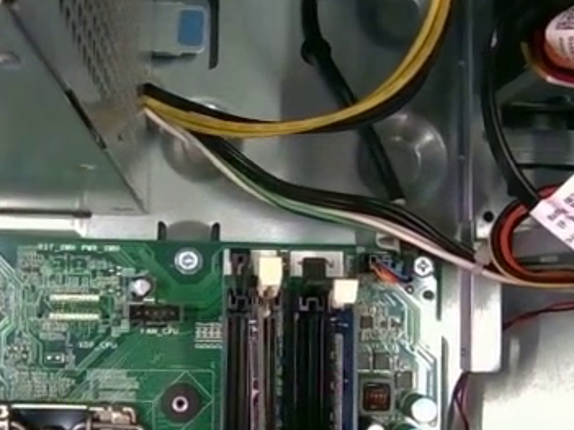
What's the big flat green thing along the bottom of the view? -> It's a computer motherboard.
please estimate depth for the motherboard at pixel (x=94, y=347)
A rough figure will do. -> ~7 inches
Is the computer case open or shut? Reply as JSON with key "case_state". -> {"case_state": "open"}
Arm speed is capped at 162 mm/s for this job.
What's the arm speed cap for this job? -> The arm speed is capped at 162 mm/s.
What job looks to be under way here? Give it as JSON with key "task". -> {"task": "working on the inside of a desktop computer, probably assembly or disassembly"}
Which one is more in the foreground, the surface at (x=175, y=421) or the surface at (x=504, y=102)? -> The surface at (x=175, y=421)
